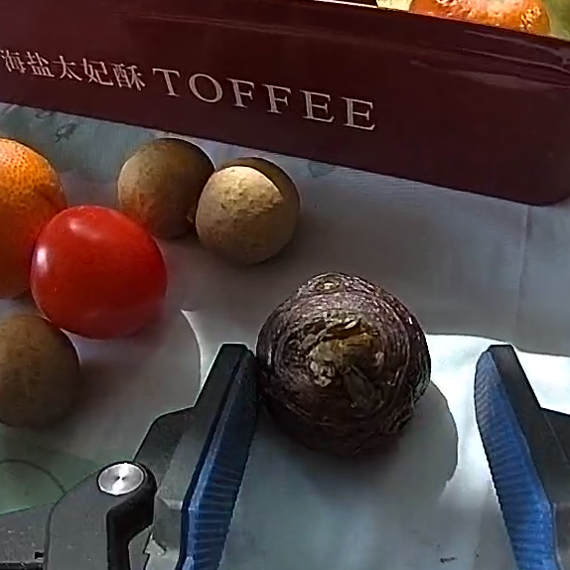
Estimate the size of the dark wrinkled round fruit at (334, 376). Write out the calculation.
True size ~ 3.4 cm
Opposite edges: (302, 442), (379, 288)
Size in the image = sqrt((379 - 302)**2 + (442 - 288)**2) = 172 px
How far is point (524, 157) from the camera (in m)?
0.14
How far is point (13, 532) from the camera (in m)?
0.07
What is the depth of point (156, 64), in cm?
15.1
